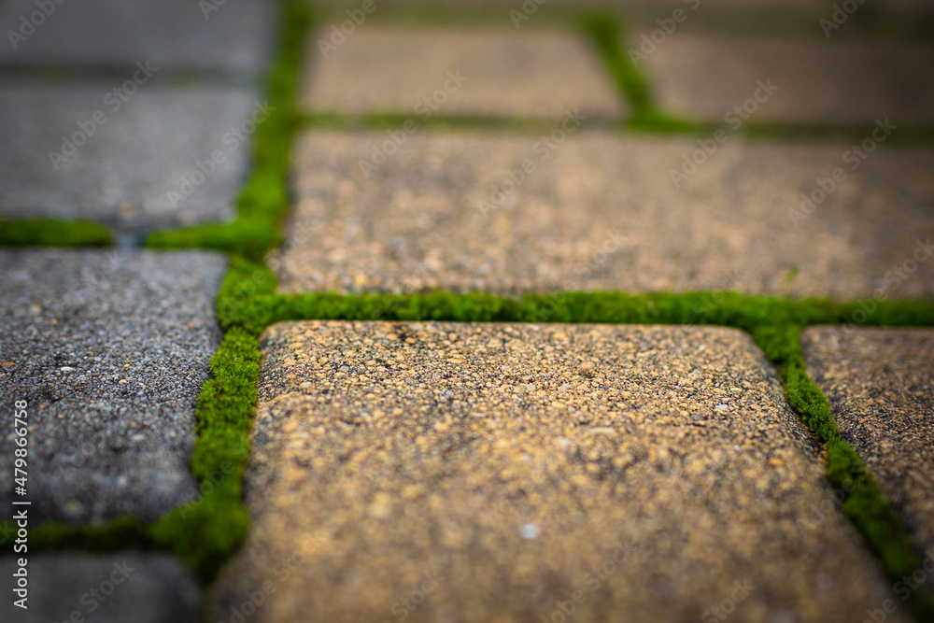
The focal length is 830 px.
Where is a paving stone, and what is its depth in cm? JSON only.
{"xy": [459, 74], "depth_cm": 42.9}
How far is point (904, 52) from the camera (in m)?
0.467
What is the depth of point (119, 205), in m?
0.332
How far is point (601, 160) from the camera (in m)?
0.376
